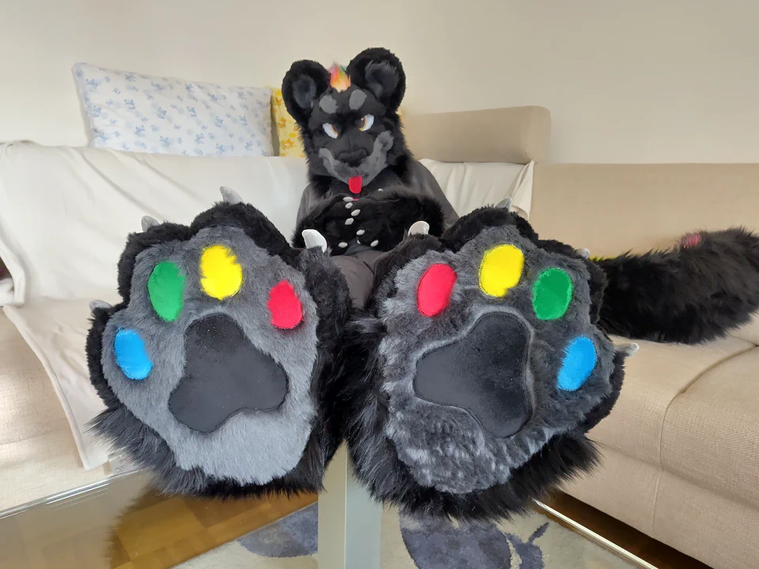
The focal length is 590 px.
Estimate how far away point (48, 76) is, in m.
1.91
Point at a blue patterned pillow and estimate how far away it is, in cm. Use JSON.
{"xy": [174, 114], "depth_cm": 187.5}
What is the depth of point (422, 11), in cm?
229.7
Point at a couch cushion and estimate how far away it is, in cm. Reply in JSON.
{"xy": [657, 393], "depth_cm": 117.6}
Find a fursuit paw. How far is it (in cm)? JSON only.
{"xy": [478, 370], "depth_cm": 70.0}
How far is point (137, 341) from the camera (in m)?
0.69
